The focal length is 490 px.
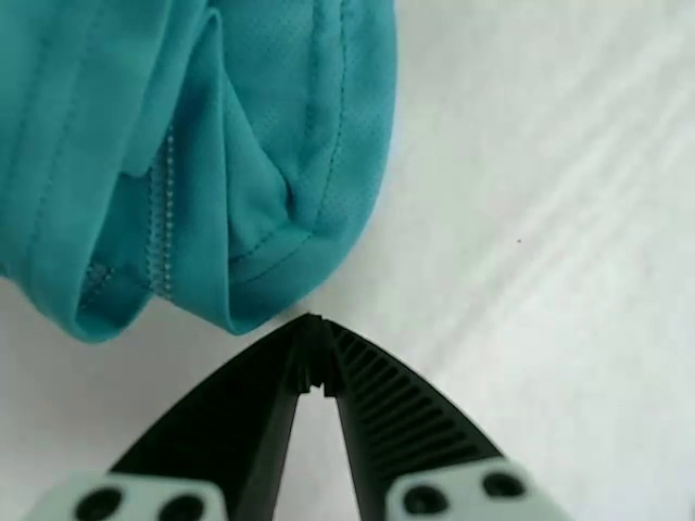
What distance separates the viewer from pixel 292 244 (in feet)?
0.375

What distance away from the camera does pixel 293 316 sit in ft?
0.409

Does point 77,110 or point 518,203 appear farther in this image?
point 518,203

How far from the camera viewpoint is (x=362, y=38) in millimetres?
105

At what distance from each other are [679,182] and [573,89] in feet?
0.112

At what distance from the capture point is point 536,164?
0.114 metres

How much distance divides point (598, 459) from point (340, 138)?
11.0cm

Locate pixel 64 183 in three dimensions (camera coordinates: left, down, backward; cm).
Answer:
(5.3, -1.4, -9.2)

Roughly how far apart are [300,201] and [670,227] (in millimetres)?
89

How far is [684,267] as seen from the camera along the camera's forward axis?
0.120 metres

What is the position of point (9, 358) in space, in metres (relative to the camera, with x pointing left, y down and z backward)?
(0.088, 0.026, -0.128)

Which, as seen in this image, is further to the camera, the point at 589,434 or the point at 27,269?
the point at 589,434

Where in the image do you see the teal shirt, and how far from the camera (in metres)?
[197,163], 0.105 metres

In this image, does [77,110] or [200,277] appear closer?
[77,110]

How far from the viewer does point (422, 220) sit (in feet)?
0.387

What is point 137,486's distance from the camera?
0.239 ft

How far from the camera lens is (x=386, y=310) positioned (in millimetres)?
123

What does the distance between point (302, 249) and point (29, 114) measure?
0.059 metres
